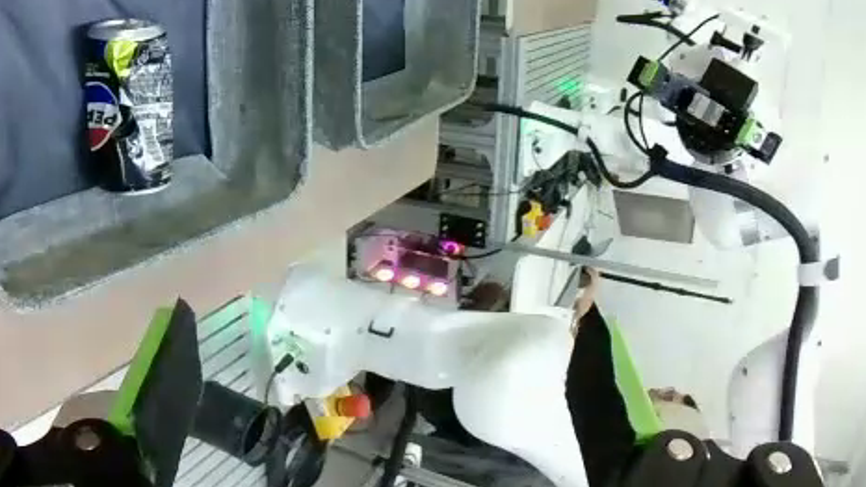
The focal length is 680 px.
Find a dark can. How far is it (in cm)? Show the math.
Position in the image: (129, 56)
Edges: (128, 19), (128, 190)
Size in pixels = 190 - 19 = 171 px
Actual size ~ 11.3 cm
Distance = focal length * actual size / size in pixels = 680 * 11.3 / 171 = 44.9 cm
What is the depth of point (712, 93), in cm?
54.8
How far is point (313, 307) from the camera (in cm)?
90.1
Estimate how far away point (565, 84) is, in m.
2.26
